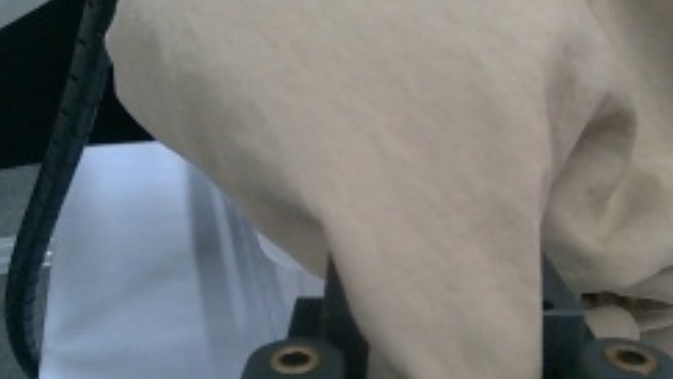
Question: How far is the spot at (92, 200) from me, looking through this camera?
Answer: about 36 centimetres

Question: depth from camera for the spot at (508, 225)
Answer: about 7 centimetres

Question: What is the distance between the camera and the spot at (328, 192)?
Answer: about 7 centimetres

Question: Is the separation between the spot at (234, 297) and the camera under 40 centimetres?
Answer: yes

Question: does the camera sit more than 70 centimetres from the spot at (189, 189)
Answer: no

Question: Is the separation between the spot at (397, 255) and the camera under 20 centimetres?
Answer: yes

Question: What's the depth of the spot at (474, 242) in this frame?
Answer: about 7 centimetres

